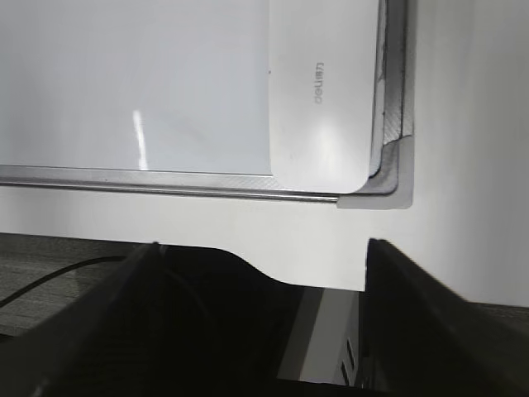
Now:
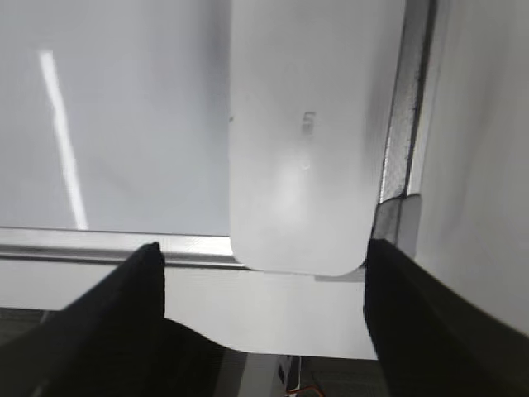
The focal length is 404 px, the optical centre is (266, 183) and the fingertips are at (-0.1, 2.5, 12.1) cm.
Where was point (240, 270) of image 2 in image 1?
[284, 201]
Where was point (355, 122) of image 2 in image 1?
[352, 68]
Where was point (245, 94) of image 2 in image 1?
[277, 52]
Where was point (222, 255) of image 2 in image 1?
[269, 188]
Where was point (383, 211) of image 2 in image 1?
[386, 150]
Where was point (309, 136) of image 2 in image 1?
[320, 79]
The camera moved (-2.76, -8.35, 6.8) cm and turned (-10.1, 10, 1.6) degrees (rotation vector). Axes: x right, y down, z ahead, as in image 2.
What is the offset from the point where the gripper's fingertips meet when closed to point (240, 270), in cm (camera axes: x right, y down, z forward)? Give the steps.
Match in image 1: (284, 201)
Lens distortion: small
Without the rotation = (284, 201) rotated by (10.1, -10, -1.6) degrees = (212, 130)
Shift in y = 130 - 270 = -140 px
Pixels from centre = 130 - 183 = -53 px
Depth = (focal length · move down - pixels from centre · move ahead) / shift = (404 · (-8.35) - (-53) · 6.8) / (-140) = (-3373.4 - (-360.4)) / (-140) = -3013 / (-140) = 21.5 cm
Right of the camera = (x - centre x) · depth / focal length = (240 - 266) · 21.5 / 404 = -1.4 cm
Down from the camera = (y - centre y) · depth / focal length = (270 - 183) · 21.5 / 404 = 4.6 cm
Offset = (right, down, depth) - fingertips = (-1.4, 4.6, 21.5) - (-0.1, 2.5, 12.1) = (-1.3, 2.1, 9.4) cm
Between the fingers? no
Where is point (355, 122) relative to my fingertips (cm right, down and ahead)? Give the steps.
Match in image 1: (352, 68)
Lens distortion: small
Without the rotation = (352, 68) rotated by (10.1, -10, -1.6) degrees = (279, -12)
Shift in y = -12 - 122 = -134 px
Pixels from centre = -12 - 183 = -195 px
Depth = (focal length · move down - pixels from centre · move ahead) / shift = (404 · (-8.35) - (-195) · 6.8) / (-134) = (-3373.4 - (-1326)) / (-134) = -2047.4 / (-134) = 15.3 cm
Right of the camera = (x - centre x) · depth / focal length = (355 - 266) · 15.3 / 404 = 3.4 cm
Down from the camera = (y - centre y) · depth / focal length = (122 - 183) · 15.3 / 404 = -2.3 cm
Offset = (right, down, depth) - fingertips = (3.4, -2.3, 15.3) - (-0.1, 2.5, 12.1) = (3.5, -4.8, 3.2) cm
Between the fingers? no
